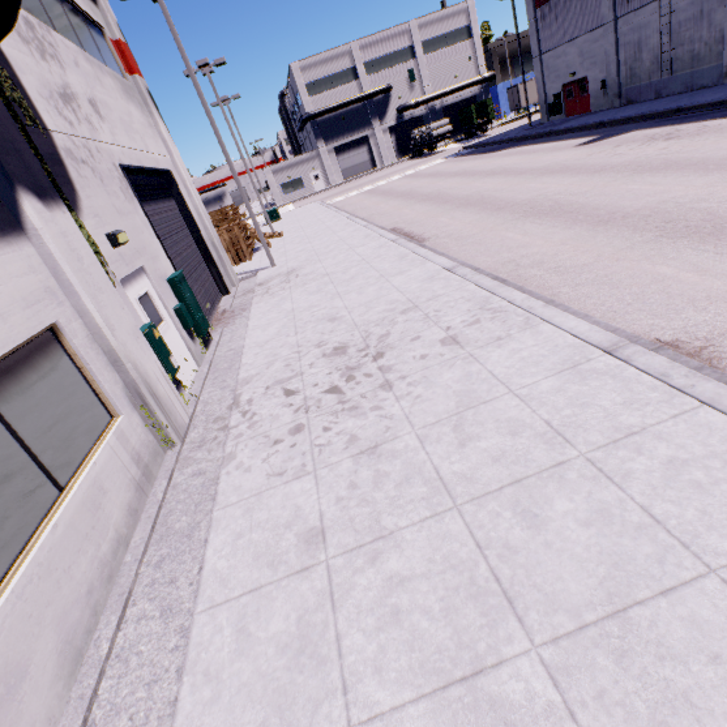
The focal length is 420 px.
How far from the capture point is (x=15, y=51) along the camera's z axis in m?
6.45

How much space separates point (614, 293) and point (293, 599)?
21.2 feet

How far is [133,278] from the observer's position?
7895 millimetres

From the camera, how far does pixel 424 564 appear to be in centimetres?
345

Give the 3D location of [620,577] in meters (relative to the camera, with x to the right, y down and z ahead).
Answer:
(1.73, 1.44, 2.90)

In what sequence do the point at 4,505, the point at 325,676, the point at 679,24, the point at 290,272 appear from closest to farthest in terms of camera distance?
the point at 325,676, the point at 4,505, the point at 290,272, the point at 679,24

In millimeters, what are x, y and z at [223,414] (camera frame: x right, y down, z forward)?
(-2423, 863, 7245)

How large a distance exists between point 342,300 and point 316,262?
545cm

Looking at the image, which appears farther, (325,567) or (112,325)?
(112,325)

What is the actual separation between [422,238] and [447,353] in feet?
29.6

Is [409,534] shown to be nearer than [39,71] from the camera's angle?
Yes

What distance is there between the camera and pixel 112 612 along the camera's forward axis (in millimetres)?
4166

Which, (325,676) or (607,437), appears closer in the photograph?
(325,676)

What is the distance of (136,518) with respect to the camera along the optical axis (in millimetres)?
5247

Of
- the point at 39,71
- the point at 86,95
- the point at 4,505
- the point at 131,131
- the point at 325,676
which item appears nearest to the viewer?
the point at 325,676

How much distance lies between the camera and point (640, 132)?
59.9 ft

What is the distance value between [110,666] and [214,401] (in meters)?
4.57

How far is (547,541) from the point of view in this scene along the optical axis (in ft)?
10.8

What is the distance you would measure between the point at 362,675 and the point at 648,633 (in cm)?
181

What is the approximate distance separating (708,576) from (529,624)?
117cm

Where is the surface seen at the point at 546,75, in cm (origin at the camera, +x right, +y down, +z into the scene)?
(1463, -2320, 3274)

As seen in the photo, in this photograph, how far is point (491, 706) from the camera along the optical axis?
99.9 inches

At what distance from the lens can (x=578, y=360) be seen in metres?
5.10
